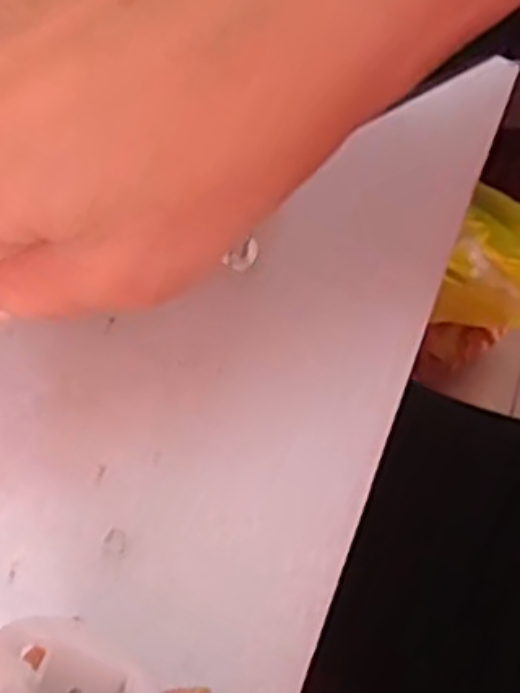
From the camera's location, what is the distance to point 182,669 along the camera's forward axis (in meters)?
0.201

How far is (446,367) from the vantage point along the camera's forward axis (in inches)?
41.07

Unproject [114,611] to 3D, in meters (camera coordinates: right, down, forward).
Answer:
(-0.034, 0.062, 0.205)

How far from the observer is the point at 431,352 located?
40.67 inches

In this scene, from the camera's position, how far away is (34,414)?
23.0 centimetres

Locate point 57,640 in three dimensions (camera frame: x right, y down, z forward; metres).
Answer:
(-0.036, 0.052, 0.154)

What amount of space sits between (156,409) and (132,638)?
0.059m

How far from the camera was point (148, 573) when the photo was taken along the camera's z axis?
0.211 meters

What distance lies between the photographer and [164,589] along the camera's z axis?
210mm

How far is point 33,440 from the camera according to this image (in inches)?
8.91

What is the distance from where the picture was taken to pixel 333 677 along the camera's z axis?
457 mm

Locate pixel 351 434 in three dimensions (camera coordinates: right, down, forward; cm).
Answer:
(2.2, 2.3, 23.2)

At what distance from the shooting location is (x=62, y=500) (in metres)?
0.219

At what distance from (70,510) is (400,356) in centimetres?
9.2

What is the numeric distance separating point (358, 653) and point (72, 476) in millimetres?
286
